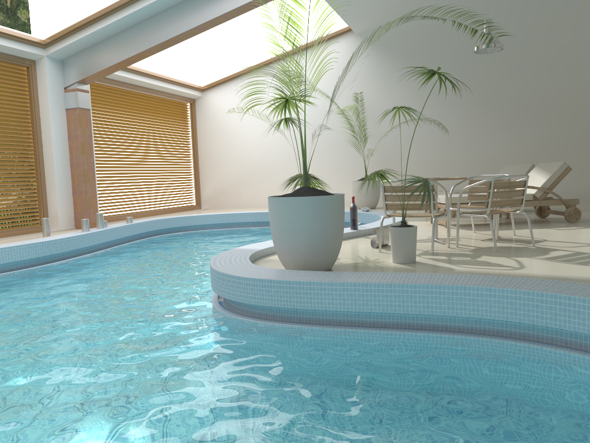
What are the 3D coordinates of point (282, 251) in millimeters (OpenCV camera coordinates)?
(-103, 251, 4237)

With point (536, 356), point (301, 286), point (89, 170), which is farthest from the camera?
point (89, 170)

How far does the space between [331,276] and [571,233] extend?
385 centimetres

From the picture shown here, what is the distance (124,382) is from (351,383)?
122 cm

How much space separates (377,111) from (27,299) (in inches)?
367

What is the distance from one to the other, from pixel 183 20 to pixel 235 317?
6.07 m

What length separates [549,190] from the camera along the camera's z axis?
7131mm

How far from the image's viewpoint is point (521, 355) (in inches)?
115

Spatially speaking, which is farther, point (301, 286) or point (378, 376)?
point (301, 286)

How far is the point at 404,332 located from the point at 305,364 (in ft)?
2.74

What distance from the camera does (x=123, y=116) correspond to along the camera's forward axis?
11.5 metres

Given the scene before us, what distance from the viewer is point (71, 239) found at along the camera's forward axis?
7.40 meters

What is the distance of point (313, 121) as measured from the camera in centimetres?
1287

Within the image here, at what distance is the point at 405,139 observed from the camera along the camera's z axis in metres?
12.1

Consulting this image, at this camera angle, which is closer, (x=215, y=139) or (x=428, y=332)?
(x=428, y=332)

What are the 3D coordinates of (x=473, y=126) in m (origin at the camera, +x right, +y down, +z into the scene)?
(4.05, -2.15, 11.61)

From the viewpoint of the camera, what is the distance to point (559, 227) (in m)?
6.69

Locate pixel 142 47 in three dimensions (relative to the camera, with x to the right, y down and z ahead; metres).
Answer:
(-2.58, -2.94, 8.62)

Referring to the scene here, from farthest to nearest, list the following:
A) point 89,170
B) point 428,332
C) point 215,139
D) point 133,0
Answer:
point 215,139
point 89,170
point 133,0
point 428,332

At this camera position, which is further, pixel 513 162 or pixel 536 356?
pixel 513 162

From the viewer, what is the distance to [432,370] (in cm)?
275

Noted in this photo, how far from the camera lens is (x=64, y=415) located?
7.86 ft

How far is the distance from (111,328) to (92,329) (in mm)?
138
